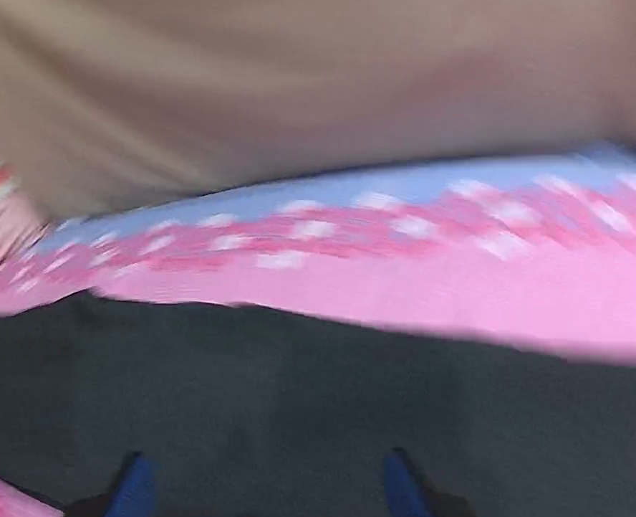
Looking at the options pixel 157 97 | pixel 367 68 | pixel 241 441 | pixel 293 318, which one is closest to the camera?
pixel 241 441

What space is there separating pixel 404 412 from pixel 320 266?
0.182 metres

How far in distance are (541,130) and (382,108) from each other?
0.611ft

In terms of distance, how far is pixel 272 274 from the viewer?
1.236 ft

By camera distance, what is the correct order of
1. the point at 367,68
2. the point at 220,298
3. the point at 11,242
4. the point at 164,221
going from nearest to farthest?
the point at 220,298
the point at 367,68
the point at 164,221
the point at 11,242

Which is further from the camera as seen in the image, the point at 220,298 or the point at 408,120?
the point at 408,120

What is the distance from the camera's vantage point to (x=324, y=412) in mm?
221

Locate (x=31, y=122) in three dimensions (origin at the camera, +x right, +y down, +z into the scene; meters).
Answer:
(-0.445, -0.243, 0.574)

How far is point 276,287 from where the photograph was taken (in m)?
0.356

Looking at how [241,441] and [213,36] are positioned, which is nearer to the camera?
[241,441]

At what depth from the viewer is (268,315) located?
0.302 m

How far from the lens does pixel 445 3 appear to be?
350mm

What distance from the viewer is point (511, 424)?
18.7 cm

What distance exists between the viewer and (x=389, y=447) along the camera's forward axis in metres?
0.193

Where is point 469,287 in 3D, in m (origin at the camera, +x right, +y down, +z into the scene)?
(0.108, 0.018, 0.300)

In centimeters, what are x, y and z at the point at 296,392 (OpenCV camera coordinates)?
(-1.2, 7.5, 23.9)

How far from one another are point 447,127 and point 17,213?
0.733 metres

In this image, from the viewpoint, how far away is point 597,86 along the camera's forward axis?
0.380m

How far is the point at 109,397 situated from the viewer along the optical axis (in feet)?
0.877

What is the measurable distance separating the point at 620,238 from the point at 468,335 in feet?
0.644

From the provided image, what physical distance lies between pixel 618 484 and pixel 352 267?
0.258m

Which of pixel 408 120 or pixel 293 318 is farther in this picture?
pixel 408 120

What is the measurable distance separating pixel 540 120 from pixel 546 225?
0.528 ft
